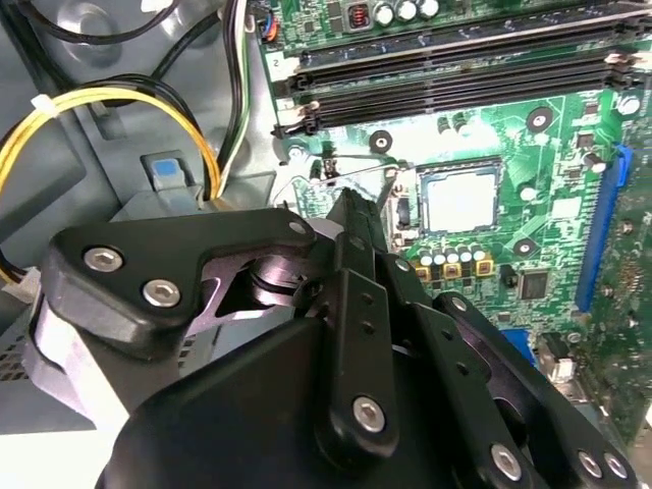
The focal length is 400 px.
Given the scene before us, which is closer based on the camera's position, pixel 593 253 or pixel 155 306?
pixel 155 306

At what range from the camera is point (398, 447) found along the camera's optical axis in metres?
0.068

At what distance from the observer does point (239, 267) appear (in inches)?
3.95

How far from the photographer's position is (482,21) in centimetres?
16.7

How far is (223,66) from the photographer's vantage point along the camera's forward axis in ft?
0.646

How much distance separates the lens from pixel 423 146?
20.3 cm

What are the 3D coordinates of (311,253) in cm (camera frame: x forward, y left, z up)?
(11.5, 0.4, -0.3)

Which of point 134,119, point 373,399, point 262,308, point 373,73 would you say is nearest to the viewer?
point 373,399

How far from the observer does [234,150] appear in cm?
19.9

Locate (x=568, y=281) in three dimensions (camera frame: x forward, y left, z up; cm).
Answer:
(24.5, -15.0, -2.4)

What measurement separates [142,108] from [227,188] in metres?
0.061

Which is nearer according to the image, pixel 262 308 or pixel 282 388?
pixel 282 388

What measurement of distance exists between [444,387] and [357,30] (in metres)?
0.148

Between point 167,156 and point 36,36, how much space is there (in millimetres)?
79

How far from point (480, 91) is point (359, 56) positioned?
0.063m

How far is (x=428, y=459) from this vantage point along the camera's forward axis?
6.8 cm

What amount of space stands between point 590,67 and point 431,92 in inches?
2.67

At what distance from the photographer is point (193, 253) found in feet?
0.277

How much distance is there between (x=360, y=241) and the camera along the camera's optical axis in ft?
0.408

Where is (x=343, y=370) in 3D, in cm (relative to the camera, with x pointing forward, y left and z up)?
(6.9, -0.3, -2.2)

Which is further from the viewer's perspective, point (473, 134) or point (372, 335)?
point (473, 134)

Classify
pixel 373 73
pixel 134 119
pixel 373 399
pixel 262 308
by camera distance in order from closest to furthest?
pixel 373 399, pixel 262 308, pixel 373 73, pixel 134 119

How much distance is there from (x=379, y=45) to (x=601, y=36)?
3.70 inches
